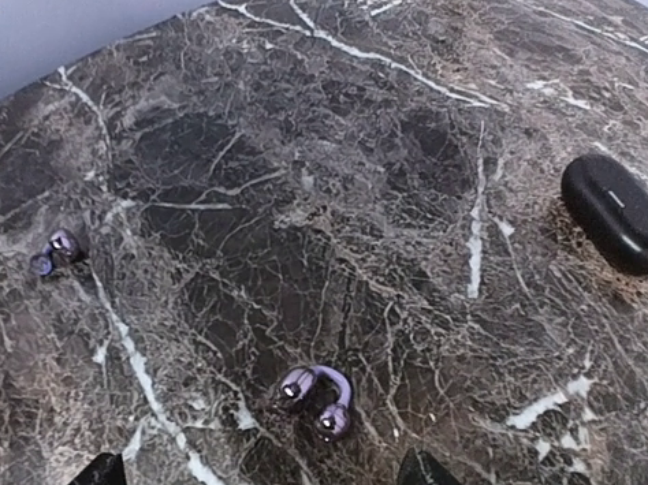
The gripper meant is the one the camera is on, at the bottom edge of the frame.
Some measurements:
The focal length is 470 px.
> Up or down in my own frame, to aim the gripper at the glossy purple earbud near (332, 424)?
down
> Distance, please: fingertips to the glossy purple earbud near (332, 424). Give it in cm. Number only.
6.0
